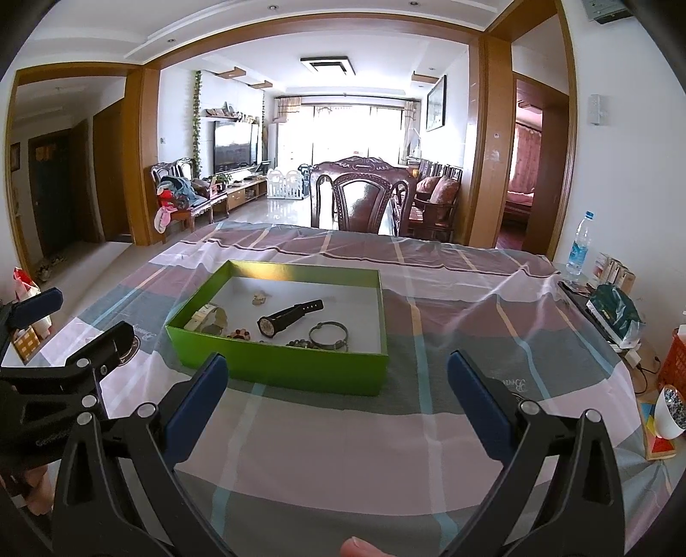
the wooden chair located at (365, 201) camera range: 1.078m
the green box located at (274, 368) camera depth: 0.289m
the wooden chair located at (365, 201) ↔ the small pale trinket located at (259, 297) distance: 0.755m
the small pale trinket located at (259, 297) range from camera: 0.466m
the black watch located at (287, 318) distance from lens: 0.399m
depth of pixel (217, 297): 0.420m
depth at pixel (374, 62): 3.053m
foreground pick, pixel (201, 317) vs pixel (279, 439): pixel (279, 439)
